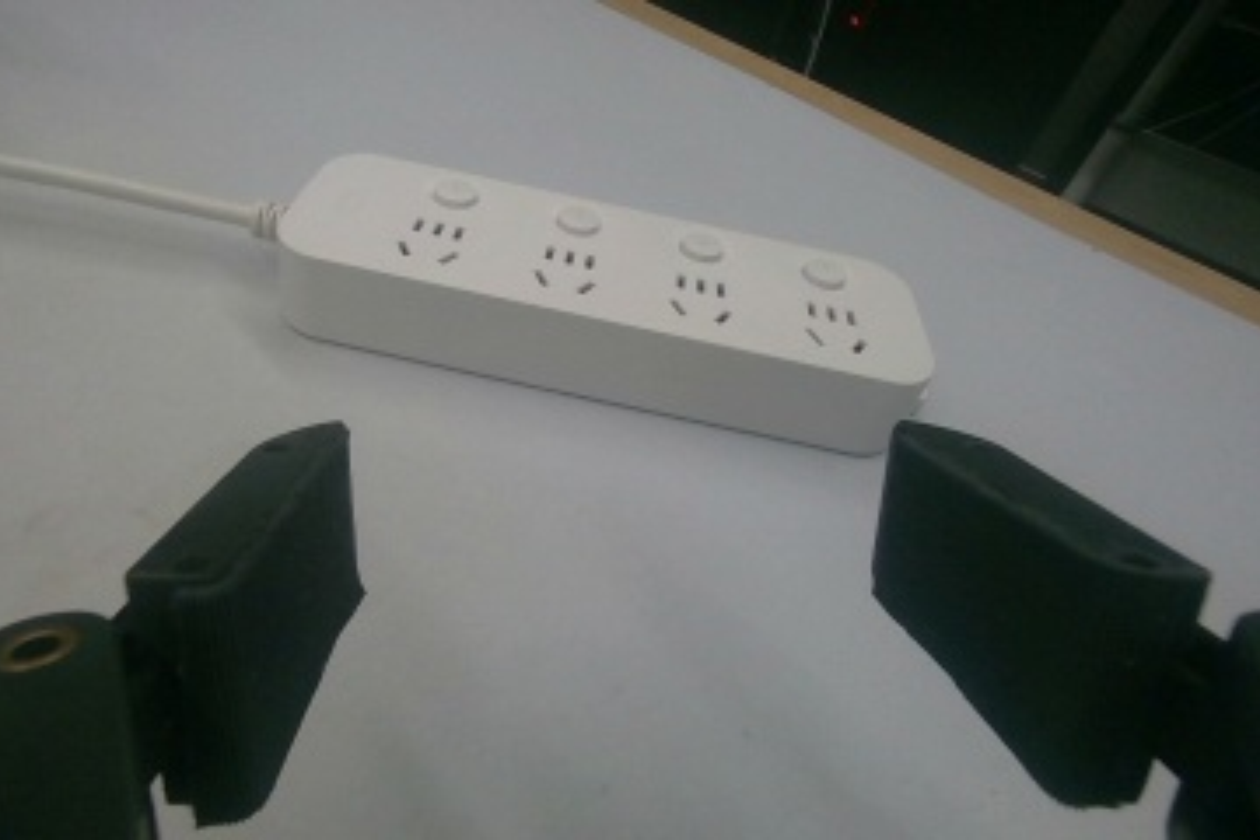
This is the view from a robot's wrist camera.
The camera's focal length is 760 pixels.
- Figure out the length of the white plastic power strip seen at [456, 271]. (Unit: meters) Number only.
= 0.190
